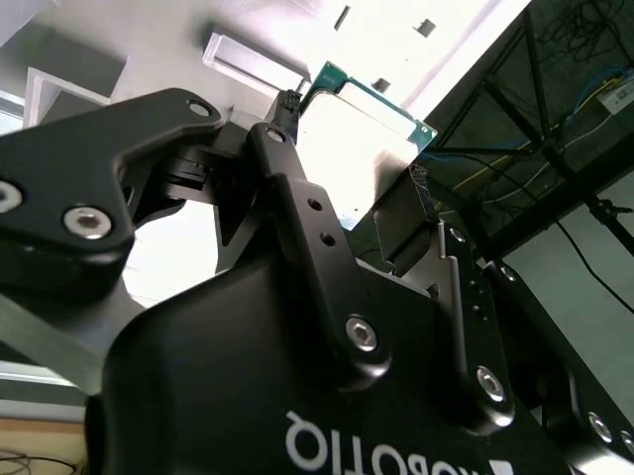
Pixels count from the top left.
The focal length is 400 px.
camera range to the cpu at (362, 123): 14.2 centimetres
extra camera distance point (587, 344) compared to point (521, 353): 98.8 centimetres
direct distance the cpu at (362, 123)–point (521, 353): 9.0 centimetres
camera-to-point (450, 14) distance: 22.2 centimetres
